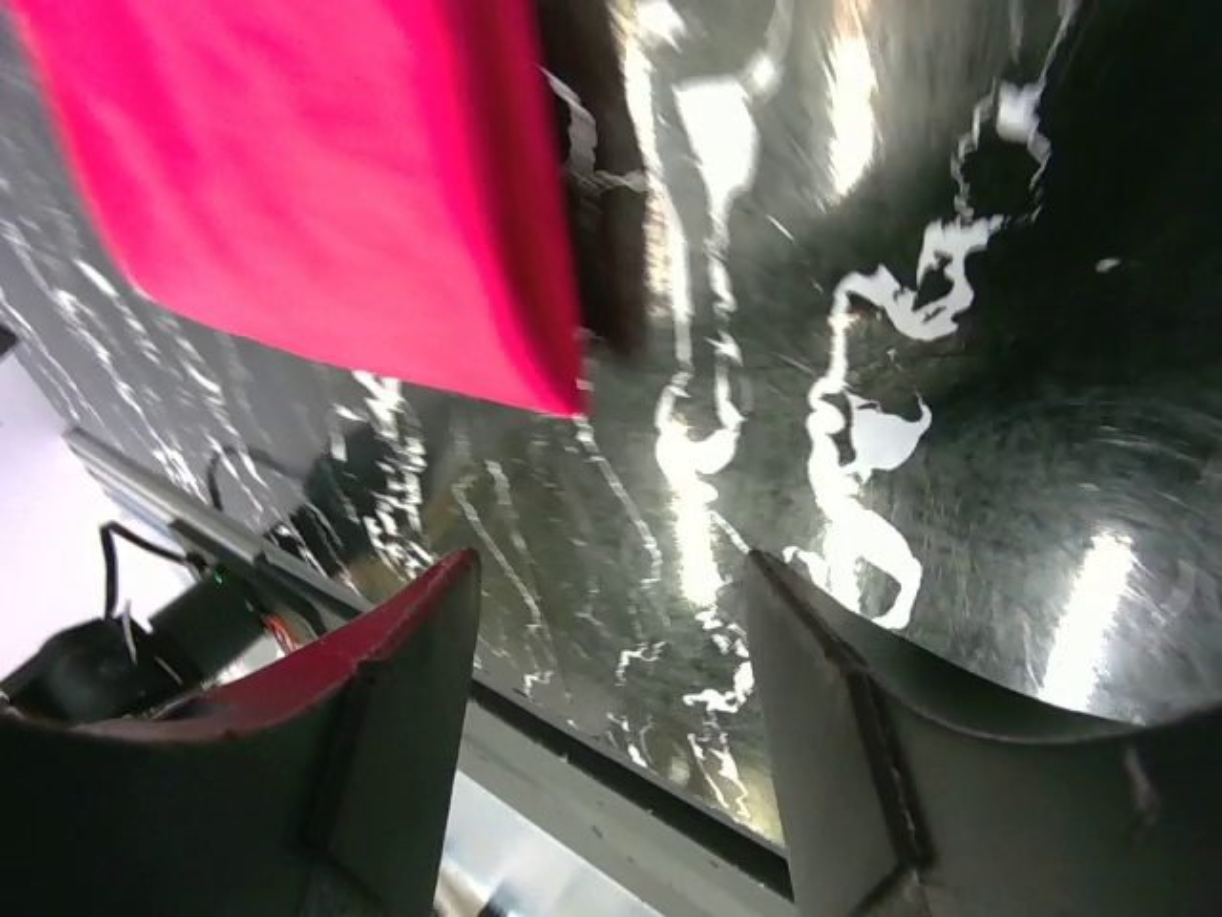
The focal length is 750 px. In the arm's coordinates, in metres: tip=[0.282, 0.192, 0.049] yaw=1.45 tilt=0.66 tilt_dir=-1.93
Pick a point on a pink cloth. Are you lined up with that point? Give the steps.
Pink cloth: at (325, 180)
Going straight down, the gripper lands at: (714, 458)
Offset right in the image: about -0.078 m
Offset up in the image: about 0.057 m
Image right, in the arm's axes = (cos(yaw), sin(yaw)) = (cos(1.45), sin(1.45)) = (0.121, 0.993)
Image up, in the arm's axes = (-sin(yaw), cos(yaw)) = (-0.993, 0.121)
Move = offset right * image right + offset up * image up = -0.078 * (0.121, 0.993) + 0.057 * (-0.993, 0.121) = (-0.066, -0.071) m
New position = tip + move = (0.282, 0.192) + (-0.066, -0.071) = (0.216, 0.121) m
Distance to move = sqrt((-0.066)^2 + (-0.071)^2) = 0.097 m
Lined up (within 0.02 m)? 0.097 >= 0.02, so no
